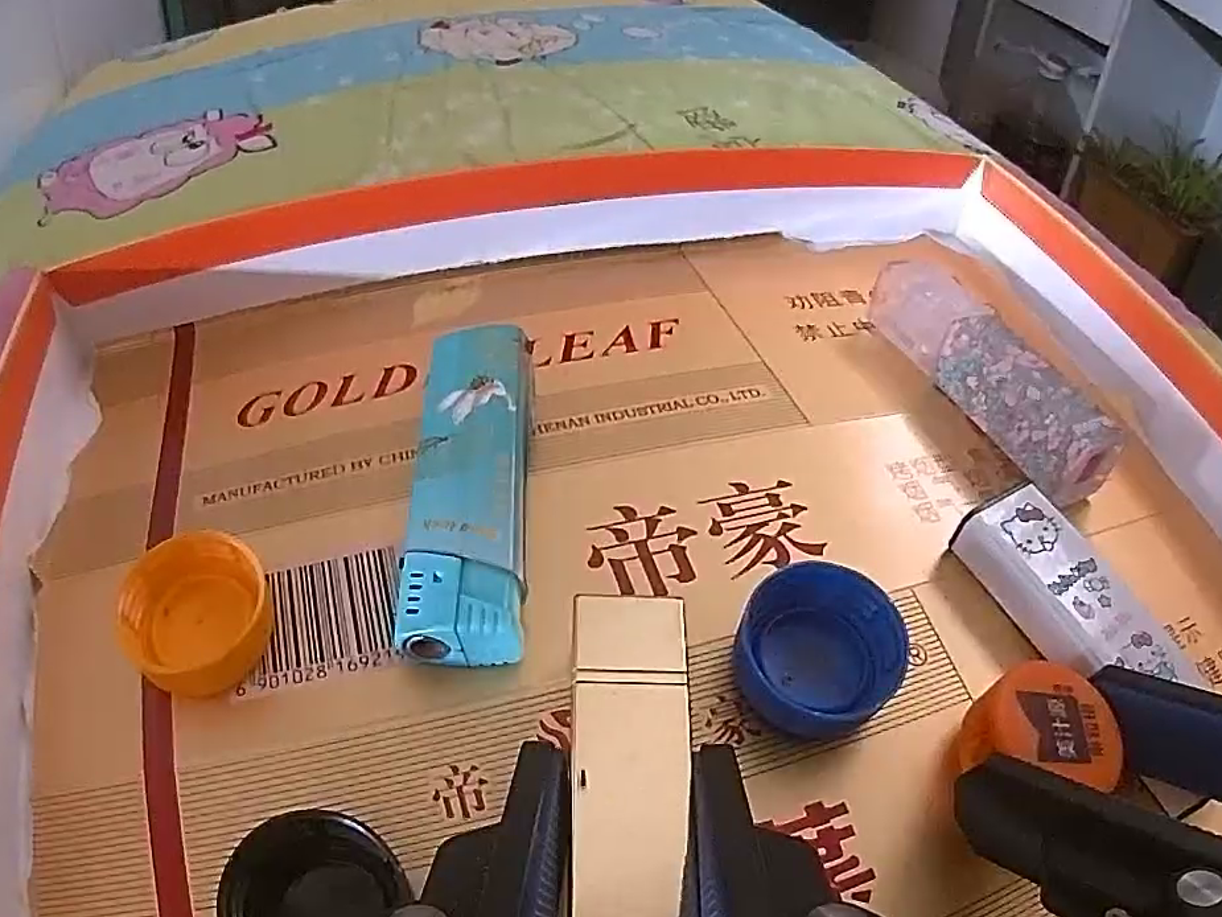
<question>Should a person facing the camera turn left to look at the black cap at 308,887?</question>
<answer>no</answer>
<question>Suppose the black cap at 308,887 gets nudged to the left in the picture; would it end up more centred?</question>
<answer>no</answer>
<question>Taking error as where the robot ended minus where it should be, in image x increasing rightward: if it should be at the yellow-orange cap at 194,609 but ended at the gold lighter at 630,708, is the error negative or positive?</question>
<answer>positive</answer>
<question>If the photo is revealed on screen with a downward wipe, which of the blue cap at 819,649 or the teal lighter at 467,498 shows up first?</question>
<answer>the teal lighter</answer>
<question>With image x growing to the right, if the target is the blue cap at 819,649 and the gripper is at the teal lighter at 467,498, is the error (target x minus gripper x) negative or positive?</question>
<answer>positive</answer>
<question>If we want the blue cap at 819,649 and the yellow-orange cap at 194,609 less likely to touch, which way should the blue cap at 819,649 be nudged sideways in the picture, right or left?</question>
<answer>right</answer>
